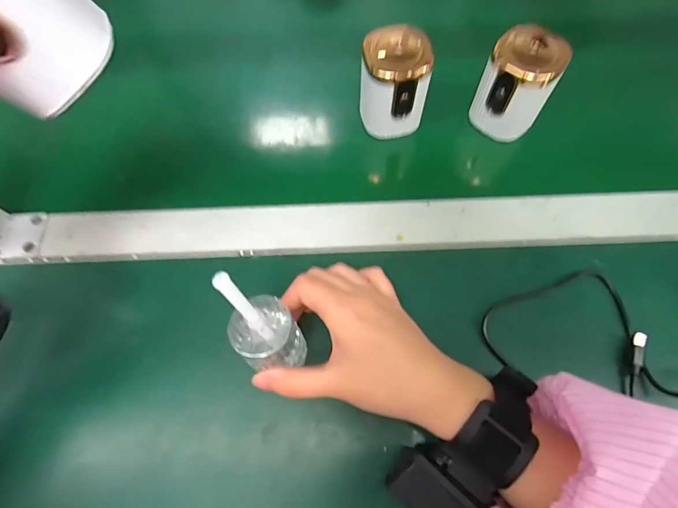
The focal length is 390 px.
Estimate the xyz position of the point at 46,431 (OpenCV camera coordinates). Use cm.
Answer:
(-21.2, 12.9, 28.1)

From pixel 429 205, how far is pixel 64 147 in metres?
0.37

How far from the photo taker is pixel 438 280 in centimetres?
30.7

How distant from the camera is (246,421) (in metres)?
0.27

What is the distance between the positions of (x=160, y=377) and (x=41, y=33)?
0.23 meters

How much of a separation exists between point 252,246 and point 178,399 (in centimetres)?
12.7

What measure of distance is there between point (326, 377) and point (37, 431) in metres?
0.22

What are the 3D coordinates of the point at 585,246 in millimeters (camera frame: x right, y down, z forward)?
(200, -6, 314)

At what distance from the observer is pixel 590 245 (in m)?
0.31

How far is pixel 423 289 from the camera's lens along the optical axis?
0.999 ft

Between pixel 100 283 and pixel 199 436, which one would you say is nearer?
pixel 199 436

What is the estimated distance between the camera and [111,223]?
324 mm

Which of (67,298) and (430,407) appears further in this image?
(67,298)

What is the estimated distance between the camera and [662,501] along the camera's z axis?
0.584 ft

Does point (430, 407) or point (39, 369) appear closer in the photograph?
point (430, 407)

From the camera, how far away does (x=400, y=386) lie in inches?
8.72

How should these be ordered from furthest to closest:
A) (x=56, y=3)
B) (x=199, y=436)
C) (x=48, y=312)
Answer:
(x=48, y=312)
(x=199, y=436)
(x=56, y=3)

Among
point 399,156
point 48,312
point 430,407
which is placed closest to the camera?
point 430,407

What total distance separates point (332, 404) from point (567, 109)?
0.58 m

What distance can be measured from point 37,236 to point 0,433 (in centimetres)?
15.1

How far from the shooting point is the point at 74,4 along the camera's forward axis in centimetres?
16.6

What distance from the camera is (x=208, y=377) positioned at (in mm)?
285

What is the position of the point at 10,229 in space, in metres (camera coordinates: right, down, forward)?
(-0.274, -0.020, 0.323)
